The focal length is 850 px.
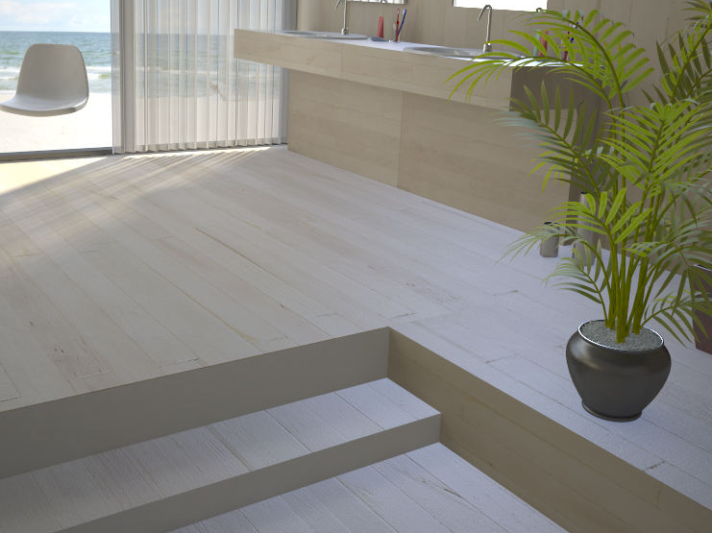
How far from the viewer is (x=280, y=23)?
5.34 metres

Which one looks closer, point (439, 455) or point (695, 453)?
point (695, 453)

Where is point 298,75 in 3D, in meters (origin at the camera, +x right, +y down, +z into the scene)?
(-0.37, -1.21, 5.31)

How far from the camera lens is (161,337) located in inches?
99.8

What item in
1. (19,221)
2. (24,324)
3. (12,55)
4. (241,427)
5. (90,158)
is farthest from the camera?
(12,55)

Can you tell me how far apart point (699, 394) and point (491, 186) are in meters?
1.83

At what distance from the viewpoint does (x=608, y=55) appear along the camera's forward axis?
6.28ft

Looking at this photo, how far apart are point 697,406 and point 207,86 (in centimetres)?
373

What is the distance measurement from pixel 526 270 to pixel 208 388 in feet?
4.76

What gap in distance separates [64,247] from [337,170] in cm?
201

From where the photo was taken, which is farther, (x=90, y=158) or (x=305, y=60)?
(x=90, y=158)

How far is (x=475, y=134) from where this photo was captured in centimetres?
402

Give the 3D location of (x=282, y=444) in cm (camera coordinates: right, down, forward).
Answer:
(-19, 47, 233)

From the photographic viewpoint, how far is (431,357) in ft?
8.30

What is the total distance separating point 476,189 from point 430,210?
25cm

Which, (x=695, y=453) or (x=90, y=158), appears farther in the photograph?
(x=90, y=158)

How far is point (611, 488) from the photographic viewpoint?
6.63 ft

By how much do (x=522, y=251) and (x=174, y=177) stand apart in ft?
6.63

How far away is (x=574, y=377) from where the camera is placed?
2.15 metres

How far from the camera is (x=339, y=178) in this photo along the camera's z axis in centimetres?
478

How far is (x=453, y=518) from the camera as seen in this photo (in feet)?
7.22

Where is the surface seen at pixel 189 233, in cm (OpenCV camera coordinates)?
(-69, -14, 358)

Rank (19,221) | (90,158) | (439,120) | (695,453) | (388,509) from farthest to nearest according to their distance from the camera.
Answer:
(90,158), (439,120), (19,221), (388,509), (695,453)
